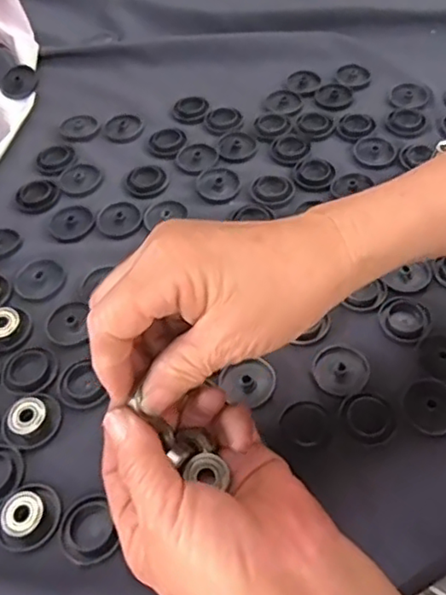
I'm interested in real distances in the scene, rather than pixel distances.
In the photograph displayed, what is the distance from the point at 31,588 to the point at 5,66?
43.7cm

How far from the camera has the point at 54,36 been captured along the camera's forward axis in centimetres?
61.1

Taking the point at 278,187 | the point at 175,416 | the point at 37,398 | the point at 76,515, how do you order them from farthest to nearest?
the point at 278,187
the point at 37,398
the point at 76,515
the point at 175,416

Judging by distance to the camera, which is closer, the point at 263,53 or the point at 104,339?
the point at 104,339

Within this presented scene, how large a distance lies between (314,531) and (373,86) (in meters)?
0.410

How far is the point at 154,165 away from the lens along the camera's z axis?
0.494 meters

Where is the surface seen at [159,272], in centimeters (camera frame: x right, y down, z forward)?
(-2.5, -1.1, 24.9)

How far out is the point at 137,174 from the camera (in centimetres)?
48.6

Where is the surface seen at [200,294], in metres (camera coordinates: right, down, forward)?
(-0.009, -0.002, 0.251)

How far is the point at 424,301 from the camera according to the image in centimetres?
39.7

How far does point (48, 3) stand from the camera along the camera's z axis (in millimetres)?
635

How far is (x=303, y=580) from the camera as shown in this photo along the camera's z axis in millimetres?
243

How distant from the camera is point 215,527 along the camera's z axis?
244 millimetres

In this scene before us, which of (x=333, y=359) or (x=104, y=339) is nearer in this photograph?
(x=104, y=339)

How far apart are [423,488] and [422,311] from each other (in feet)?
0.370

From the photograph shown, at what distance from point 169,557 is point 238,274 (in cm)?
11.4

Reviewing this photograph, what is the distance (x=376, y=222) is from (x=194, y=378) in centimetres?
10.5

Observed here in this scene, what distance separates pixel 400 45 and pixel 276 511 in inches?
18.39

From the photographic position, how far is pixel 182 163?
1.615 feet

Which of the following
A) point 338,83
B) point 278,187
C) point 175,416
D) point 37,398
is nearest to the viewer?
point 175,416

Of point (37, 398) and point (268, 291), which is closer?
point (268, 291)

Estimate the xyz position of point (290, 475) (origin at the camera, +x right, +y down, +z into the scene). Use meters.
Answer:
(0.031, 0.080, 0.285)

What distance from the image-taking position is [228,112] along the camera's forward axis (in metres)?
0.520
